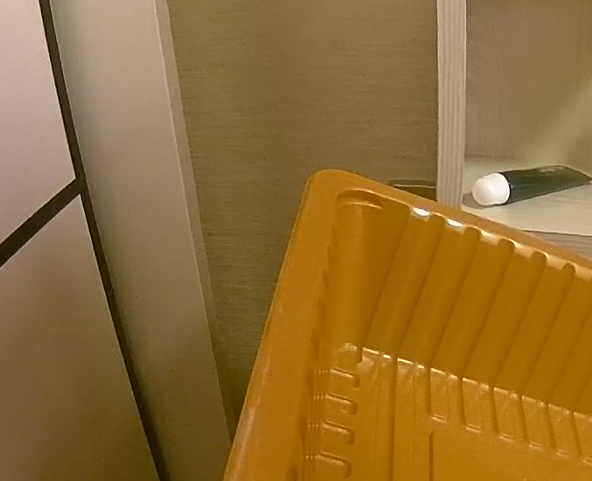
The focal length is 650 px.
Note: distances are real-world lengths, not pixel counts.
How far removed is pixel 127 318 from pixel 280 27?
8.86 inches

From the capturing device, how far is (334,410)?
0.776 ft

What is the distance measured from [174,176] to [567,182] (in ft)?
0.76

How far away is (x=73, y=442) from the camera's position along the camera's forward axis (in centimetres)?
37.9

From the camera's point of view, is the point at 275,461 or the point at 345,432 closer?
the point at 275,461

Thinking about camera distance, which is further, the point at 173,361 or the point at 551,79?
the point at 173,361

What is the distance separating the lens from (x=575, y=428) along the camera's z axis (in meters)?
0.27

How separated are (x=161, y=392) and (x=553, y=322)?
1.040 ft

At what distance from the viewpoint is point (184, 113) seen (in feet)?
1.33

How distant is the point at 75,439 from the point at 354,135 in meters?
0.26

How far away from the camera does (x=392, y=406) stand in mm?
251

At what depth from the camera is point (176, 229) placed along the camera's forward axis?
41.3 cm

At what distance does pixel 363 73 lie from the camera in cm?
38.0

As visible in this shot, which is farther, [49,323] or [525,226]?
[49,323]

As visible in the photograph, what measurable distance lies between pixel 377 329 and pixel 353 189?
6.0cm

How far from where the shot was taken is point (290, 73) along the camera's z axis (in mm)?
387

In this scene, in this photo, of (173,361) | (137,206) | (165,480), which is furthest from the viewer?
(165,480)

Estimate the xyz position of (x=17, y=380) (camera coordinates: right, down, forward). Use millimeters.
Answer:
(-151, 72, 323)

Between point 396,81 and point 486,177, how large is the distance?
3.69 inches

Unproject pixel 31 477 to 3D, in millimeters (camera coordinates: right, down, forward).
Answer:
(-151, 130, 330)

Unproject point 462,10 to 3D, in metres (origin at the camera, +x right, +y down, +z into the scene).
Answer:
(0.070, -0.101, 0.262)

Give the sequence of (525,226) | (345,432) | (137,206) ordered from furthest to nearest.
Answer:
(137,206) > (525,226) > (345,432)

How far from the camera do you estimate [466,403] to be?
0.865ft
